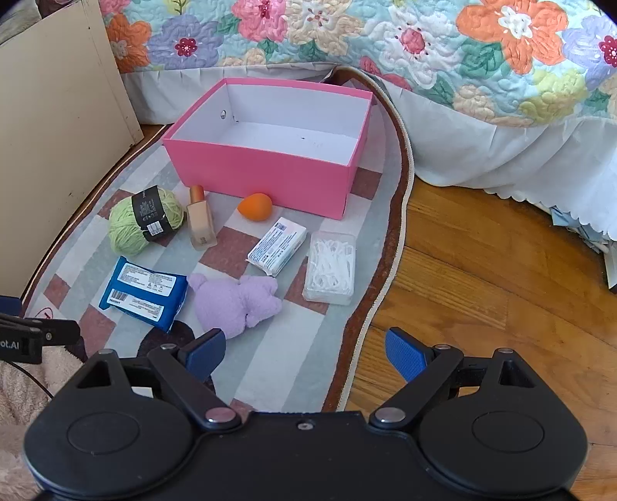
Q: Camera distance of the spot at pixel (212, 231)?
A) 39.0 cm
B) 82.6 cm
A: A
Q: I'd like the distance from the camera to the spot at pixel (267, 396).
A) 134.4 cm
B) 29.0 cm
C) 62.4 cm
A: B
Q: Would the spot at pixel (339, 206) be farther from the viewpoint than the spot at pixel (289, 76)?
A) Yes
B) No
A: B
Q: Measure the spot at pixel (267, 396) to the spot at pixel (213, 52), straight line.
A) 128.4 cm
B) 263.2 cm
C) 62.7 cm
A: C
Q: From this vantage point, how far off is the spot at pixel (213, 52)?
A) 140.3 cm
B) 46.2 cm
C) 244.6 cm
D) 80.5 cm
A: B
